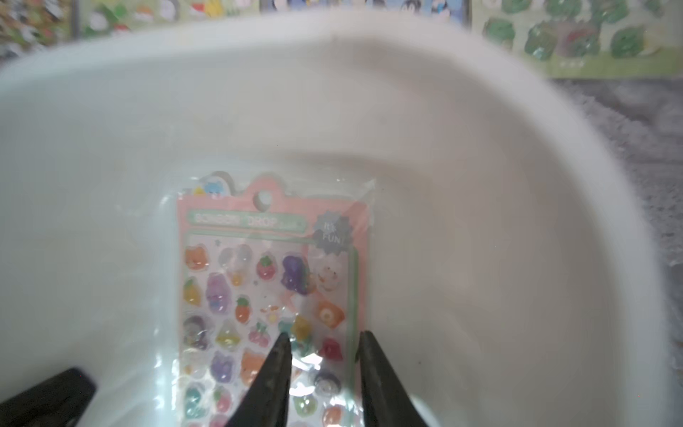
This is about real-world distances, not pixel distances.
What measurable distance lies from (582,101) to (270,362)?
0.580 ft

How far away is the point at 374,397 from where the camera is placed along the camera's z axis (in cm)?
7.1

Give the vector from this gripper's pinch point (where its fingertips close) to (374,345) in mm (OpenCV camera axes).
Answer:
(15, -7, -13)

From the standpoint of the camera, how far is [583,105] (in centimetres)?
11.7

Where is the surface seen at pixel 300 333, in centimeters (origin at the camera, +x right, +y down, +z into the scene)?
(-1.5, 6.0, 12.6)

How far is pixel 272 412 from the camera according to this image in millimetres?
65

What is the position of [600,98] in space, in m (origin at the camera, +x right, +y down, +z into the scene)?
(0.134, -0.051, 0.117)

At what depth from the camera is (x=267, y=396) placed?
0.064 metres

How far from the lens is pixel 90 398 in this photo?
94 mm

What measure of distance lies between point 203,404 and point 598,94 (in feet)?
0.823

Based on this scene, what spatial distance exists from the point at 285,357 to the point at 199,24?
15.1 centimetres

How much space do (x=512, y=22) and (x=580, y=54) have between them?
0.036 meters

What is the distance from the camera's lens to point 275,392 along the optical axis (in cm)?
6.8

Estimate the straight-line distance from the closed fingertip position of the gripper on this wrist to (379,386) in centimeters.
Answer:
3.2

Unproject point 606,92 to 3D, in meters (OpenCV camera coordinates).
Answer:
(0.137, -0.054, 0.117)

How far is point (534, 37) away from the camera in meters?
0.117

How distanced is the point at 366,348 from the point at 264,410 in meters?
0.037

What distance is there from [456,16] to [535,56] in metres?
0.043

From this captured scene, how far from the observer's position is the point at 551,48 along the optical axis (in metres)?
0.117

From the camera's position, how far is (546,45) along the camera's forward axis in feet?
0.384
